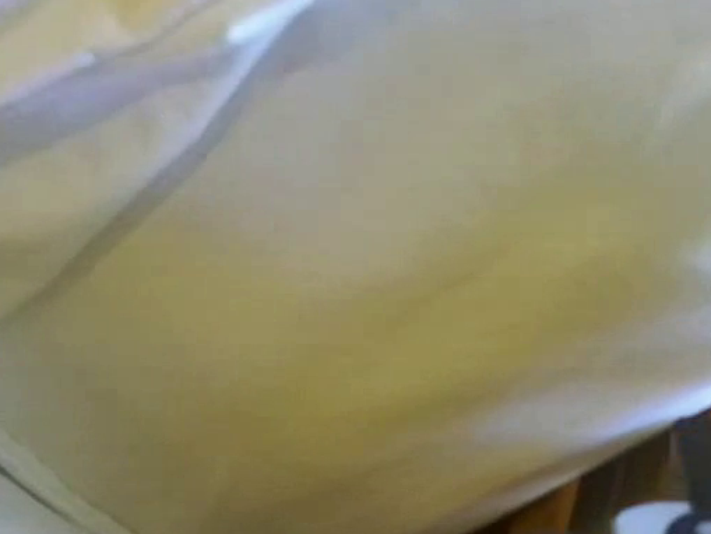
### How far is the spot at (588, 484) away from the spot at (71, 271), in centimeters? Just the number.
24.8

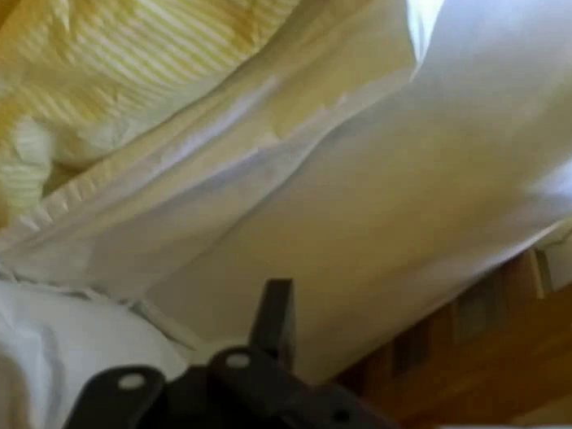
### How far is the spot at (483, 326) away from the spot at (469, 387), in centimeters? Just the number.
6.7

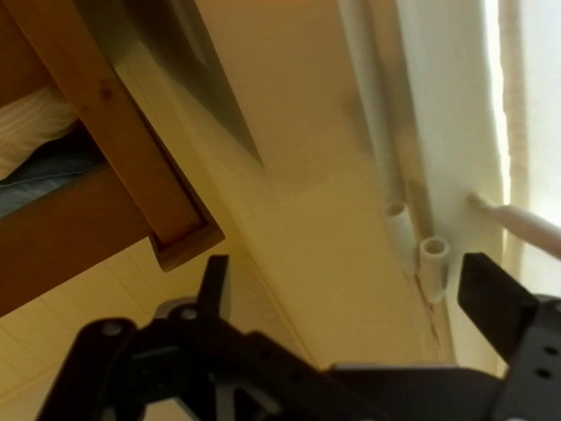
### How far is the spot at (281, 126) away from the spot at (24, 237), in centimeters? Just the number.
25.4

